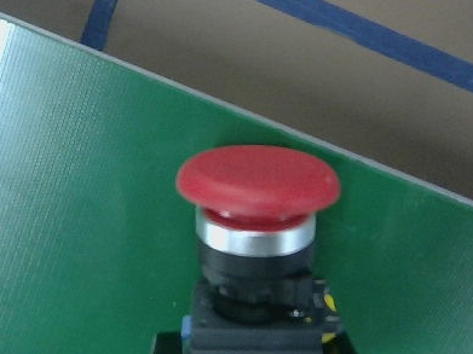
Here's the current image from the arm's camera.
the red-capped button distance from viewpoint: 5 in
